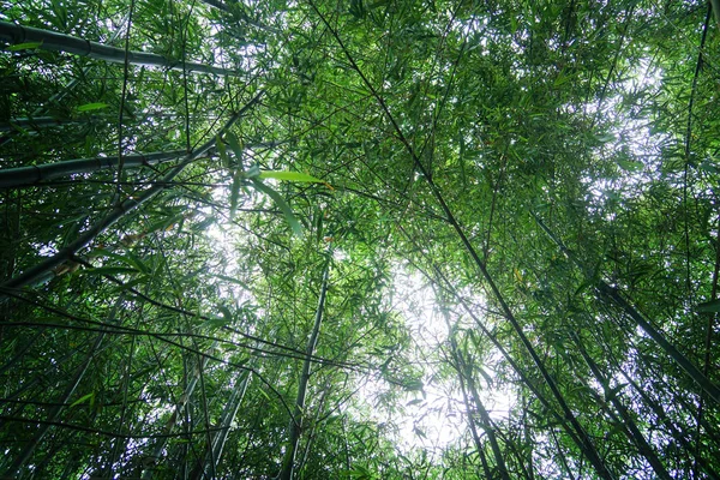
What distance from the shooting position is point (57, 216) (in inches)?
63.3

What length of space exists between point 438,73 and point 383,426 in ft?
7.12

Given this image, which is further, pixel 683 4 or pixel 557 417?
pixel 683 4

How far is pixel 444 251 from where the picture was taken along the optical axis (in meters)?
2.65

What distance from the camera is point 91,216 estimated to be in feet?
6.38

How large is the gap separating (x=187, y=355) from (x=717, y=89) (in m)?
3.19

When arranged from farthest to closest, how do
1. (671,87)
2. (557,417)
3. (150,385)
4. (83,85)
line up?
(671,87), (150,385), (83,85), (557,417)

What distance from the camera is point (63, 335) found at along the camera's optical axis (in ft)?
7.03

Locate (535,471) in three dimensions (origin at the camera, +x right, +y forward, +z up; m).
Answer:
(1.02, 2.17, -1.34)

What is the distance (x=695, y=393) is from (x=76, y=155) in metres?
3.21

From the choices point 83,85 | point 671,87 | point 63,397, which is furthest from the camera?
point 671,87

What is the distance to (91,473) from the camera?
1790mm

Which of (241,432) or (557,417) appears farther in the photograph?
(241,432)

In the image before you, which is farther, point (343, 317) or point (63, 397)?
point (343, 317)

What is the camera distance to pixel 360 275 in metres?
2.98

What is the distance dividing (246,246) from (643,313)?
97.8 inches

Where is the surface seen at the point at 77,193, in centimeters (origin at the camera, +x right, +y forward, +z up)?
(-136, 179, 22)

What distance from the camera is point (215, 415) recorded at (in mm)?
2541

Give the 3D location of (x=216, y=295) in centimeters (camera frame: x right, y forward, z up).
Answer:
(-101, 262, -39)

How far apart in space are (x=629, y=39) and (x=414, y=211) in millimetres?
1705

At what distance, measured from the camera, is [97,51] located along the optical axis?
1.88 m

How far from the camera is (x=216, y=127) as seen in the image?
2904 millimetres

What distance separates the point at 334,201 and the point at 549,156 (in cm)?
134
